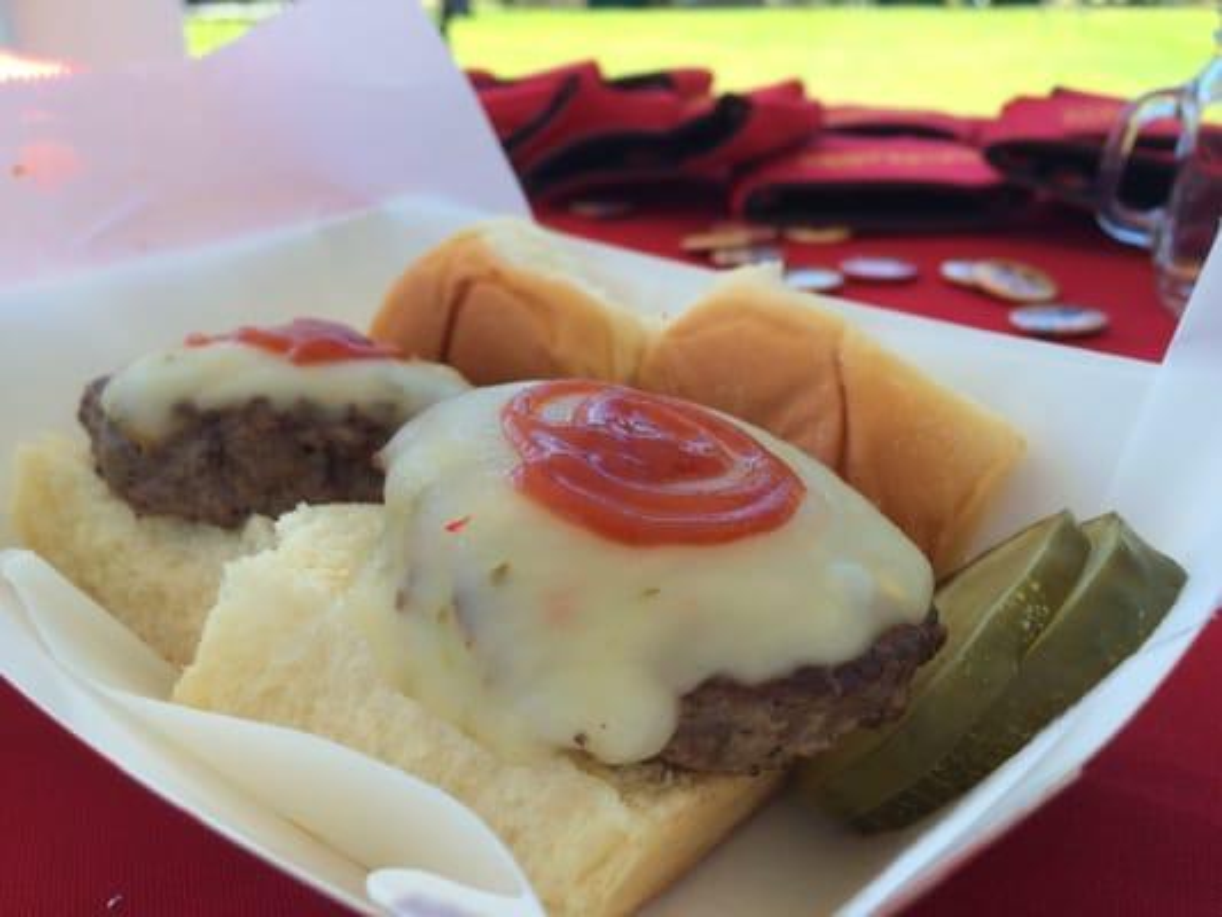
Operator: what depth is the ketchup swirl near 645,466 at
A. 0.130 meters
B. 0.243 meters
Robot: B
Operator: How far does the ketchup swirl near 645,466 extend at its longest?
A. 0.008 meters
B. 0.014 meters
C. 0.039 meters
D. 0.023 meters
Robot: C
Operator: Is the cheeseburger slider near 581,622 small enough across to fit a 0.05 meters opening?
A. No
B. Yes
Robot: A
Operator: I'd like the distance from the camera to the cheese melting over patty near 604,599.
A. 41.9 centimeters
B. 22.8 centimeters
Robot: B
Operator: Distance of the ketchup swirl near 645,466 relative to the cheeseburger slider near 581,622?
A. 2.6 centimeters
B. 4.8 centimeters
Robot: A
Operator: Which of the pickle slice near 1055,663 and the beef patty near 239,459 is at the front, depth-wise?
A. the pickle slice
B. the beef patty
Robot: A
